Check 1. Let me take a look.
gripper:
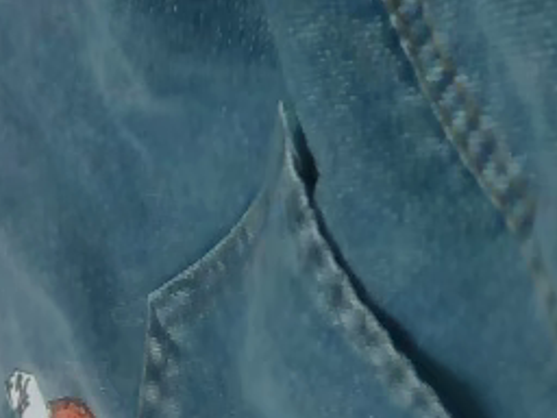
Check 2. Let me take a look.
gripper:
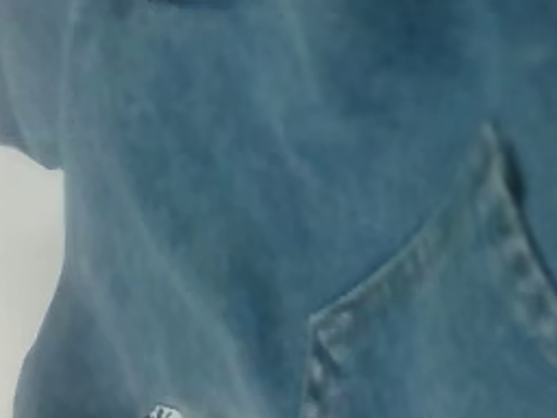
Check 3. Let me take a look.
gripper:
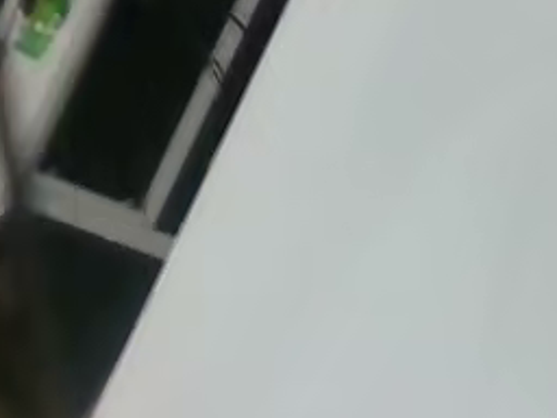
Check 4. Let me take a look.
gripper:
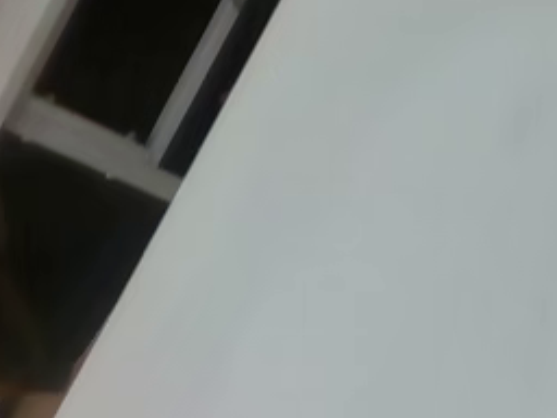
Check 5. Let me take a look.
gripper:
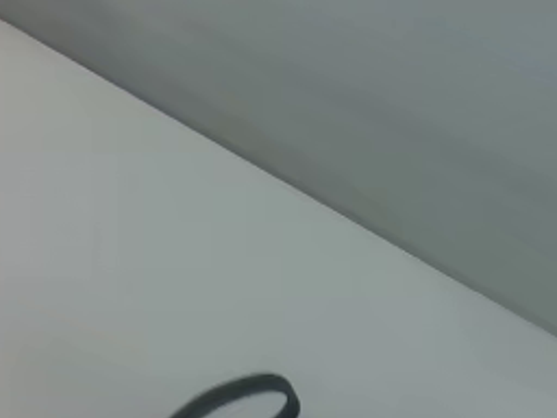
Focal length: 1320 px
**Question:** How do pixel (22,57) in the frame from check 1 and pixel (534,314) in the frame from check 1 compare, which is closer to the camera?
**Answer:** pixel (534,314) in the frame from check 1

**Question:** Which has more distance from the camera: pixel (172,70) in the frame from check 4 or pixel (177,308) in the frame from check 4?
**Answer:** pixel (172,70) in the frame from check 4

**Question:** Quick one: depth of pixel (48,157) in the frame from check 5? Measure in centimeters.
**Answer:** 91.0

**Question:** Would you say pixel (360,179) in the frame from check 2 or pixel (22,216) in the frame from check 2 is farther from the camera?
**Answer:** pixel (22,216) in the frame from check 2

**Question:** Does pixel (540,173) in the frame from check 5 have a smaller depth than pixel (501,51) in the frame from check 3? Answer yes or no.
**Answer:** no

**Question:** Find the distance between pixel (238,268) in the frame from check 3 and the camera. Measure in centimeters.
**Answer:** 72.3

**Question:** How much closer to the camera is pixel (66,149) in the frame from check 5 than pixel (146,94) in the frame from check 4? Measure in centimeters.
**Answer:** 72.5

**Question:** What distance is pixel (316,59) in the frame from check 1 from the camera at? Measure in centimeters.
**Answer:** 19.8

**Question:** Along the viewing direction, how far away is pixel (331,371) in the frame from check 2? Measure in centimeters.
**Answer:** 30.2

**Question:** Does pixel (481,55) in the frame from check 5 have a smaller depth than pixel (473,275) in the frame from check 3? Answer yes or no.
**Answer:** no

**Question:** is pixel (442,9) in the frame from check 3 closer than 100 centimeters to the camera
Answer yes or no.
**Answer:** yes

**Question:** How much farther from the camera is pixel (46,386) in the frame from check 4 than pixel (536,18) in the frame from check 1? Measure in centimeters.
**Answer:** 188.2

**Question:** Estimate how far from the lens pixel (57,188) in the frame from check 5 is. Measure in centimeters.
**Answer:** 89.1

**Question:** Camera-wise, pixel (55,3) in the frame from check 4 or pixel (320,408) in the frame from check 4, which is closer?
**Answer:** pixel (320,408) in the frame from check 4

